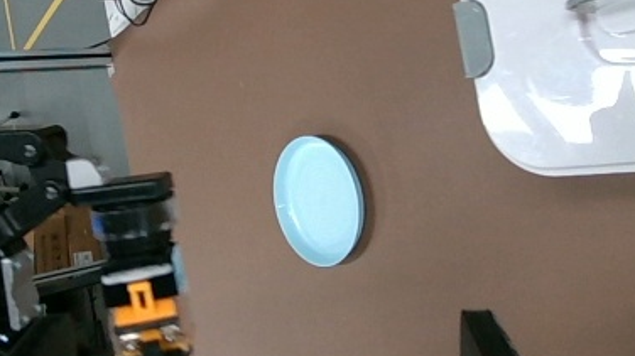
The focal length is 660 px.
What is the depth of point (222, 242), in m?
1.138
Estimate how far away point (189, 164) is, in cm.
120.6
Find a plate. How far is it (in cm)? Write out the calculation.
Pixel: (316, 181)
Opposite edges: (319, 137), (319, 265)
Span in the image = 265 - 137 = 128 px
Actual span ≈ 18.2 cm
Depth = focal length * actual span / span in the image = 660 * 18.2 / 128 = 93.8 cm
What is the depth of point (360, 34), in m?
0.851
